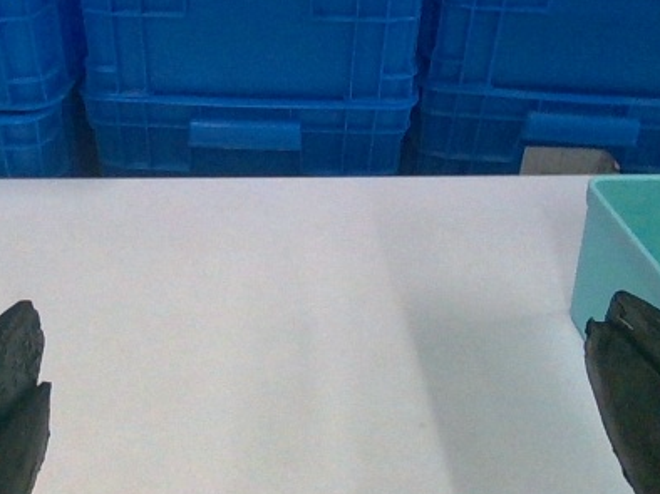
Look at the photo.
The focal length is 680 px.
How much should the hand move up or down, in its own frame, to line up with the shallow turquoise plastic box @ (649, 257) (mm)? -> 152 mm down
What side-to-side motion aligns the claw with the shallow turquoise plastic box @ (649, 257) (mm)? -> 191 mm to the right
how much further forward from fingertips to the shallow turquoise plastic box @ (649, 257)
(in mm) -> ~198 mm
